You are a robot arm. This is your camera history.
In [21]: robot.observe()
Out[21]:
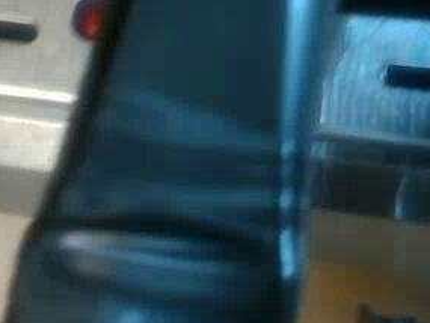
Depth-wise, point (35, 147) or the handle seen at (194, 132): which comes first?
handle seen at (194, 132)

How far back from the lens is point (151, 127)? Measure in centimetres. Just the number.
8.7

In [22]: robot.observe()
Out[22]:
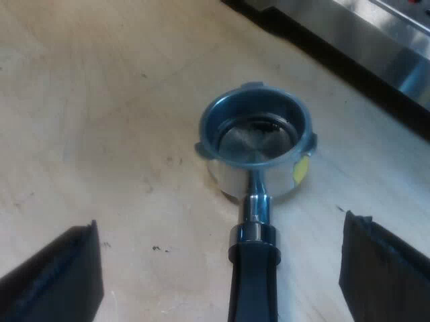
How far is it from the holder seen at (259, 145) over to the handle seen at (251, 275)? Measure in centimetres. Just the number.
8.4

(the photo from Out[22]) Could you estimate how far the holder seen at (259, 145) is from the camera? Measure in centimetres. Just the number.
24.0

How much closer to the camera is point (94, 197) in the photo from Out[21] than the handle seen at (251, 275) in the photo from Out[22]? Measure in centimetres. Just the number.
9.7

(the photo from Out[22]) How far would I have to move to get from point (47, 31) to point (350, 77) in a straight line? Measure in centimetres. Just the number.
22.8

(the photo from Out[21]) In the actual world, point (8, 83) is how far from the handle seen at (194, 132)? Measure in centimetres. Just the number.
11.8

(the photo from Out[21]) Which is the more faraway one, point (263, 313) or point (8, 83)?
point (8, 83)

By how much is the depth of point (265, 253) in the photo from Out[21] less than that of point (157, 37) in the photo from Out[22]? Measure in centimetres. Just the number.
22.9

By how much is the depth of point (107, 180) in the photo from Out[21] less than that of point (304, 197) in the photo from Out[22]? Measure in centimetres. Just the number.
15.4

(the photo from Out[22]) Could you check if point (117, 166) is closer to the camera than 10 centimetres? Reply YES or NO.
NO

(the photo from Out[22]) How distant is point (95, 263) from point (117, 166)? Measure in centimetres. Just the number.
15.8

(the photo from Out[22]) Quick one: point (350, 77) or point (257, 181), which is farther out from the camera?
point (350, 77)

